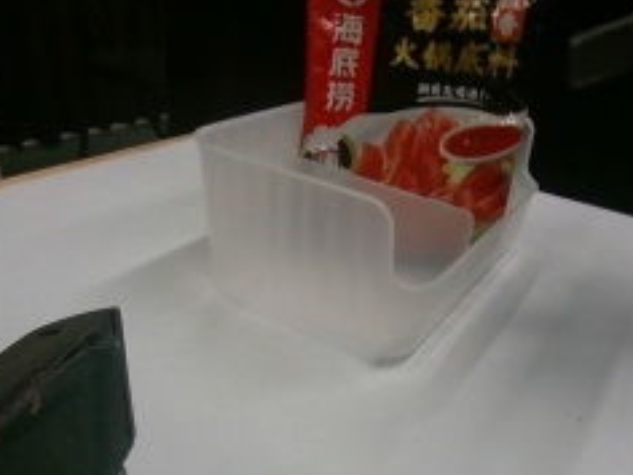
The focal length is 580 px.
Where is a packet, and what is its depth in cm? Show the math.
Pixel: (417, 71)
Edges: (306, 102), (523, 114)
Apparent size = sqrt((523 - 306)^2 + (114 - 102)^2) = 217 px
True size: about 13.6 cm
Distance = focal length * true size / apparent size = 580 * 13.6 / 217 = 36.4 cm
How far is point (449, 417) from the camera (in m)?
0.279
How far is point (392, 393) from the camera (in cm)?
28.9
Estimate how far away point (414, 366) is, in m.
0.309
